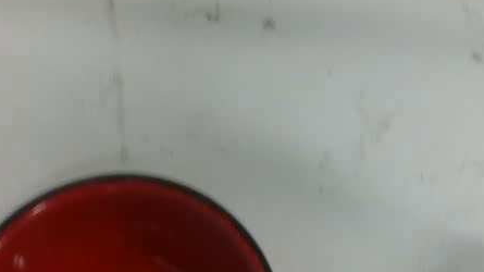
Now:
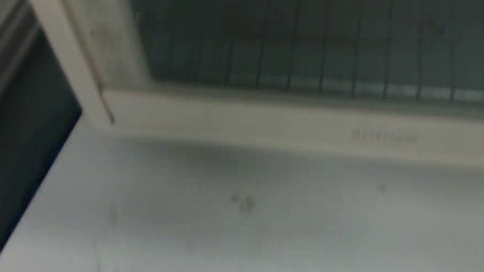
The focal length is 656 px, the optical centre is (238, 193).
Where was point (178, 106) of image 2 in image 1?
out of view
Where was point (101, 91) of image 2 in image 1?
out of view
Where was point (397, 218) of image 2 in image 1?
out of view
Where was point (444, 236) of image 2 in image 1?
out of view
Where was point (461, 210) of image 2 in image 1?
out of view
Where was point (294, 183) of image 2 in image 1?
out of view
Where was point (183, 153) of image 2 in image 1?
out of view
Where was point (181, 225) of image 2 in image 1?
out of view
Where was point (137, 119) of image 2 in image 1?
out of view
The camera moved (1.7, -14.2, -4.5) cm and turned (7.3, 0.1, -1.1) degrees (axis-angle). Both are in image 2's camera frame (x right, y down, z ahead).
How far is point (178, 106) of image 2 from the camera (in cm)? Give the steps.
Match in image 1: out of view, so can't triangulate
Estimated depth ≈ 44.0 cm
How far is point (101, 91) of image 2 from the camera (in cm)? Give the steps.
Match in image 1: out of view, so can't triangulate
Estimated depth ≈ 44.8 cm
